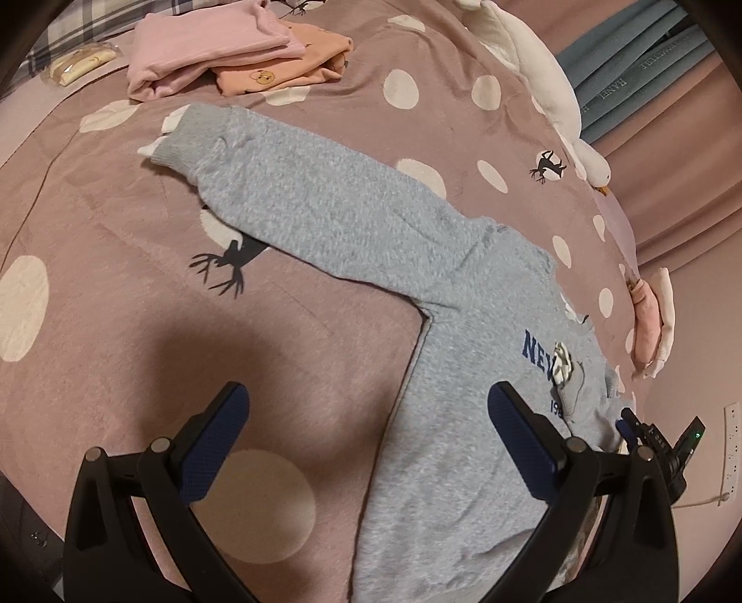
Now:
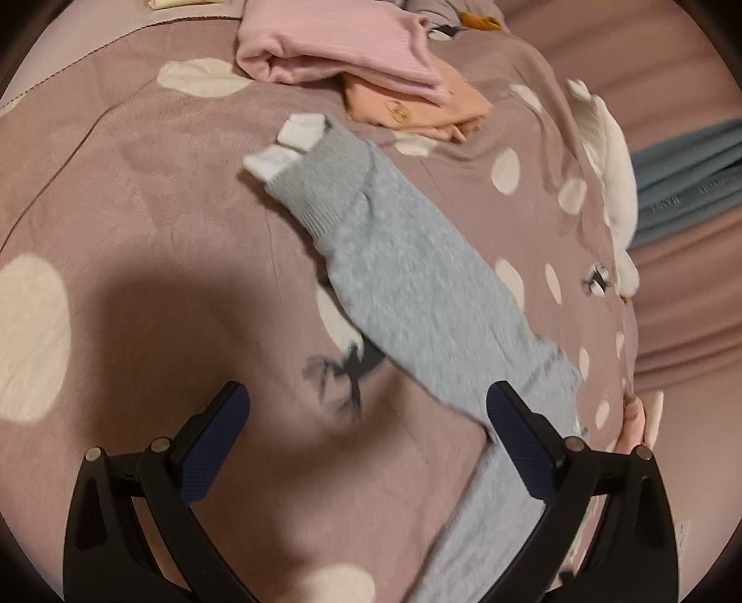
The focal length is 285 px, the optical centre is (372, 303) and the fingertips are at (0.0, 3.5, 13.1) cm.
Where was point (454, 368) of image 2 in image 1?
[344, 245]
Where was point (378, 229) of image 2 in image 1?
[237, 156]
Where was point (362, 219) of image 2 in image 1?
[221, 153]
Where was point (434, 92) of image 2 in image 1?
[287, 49]
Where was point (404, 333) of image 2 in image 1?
[274, 222]
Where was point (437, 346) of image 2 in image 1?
[316, 228]
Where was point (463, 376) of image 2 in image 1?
[359, 252]
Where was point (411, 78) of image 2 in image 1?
[261, 48]
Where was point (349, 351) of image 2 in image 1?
[230, 246]
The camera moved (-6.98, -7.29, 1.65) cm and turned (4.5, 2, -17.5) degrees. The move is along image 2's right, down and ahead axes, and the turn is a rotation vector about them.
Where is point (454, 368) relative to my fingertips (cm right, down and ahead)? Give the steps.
In image 1: (344, 245)
Lens distortion: small
Corrected for the turn = (344, 245) rotated by (-4.5, -2, 17.5) degrees = (350, 260)
Shift in y = 260 − 368 = -108 px
Pixels from centre = 260 − 303 = -43 px
Depth = (focal length × move down − pixels from centre × move ahead) / shift = (285 × (-7.29) − (-43) × 1.65) / (-108) = (-2077.65 − (-70.95)) / (-108) = -2006.7 / (-108) = 18.6 cm
Right of the camera ≈ 5.6 cm
Down from the camera ≈ 4.5 cm
Offset = (right, down, depth) − fingertips = (5.6, 4.5, 18.6) − (0.0, 3.5, 13.1) = (5.6, 1.0, 5.5) cm
Between the fingers? no
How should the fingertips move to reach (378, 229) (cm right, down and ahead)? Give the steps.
In image 1: (237, 156)
Lens distortion: too large to triangulate
Depth ≈ 16.7 cm
Right of the camera = (x − centre x) × depth / focal length = (378 − 372) × 16.7 / 285 = 0.4 cm
Down from the camera = (y − centre y) × depth / focal length = (229 − 303) × 16.7 / 285 = -4.3 cm
Offset = (right, down, depth) − fingertips = (0.4, -4.3, 16.7) − (0.0, 3.5, 13.1) = (0.4, -7.8, 3.6) cm
Between the fingers? no
